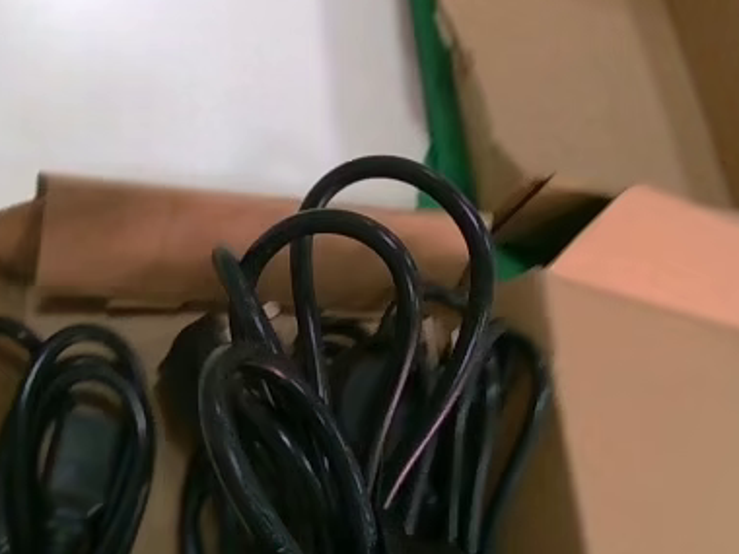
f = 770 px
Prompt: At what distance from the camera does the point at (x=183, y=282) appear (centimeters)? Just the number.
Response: 28.5

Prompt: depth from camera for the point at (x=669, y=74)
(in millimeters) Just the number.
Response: 486

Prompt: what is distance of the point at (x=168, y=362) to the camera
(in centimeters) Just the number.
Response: 28.1

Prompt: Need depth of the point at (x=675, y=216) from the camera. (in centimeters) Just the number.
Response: 34.6

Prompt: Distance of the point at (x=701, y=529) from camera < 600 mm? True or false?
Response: true

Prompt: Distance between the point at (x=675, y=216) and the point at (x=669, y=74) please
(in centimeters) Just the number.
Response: 17.9

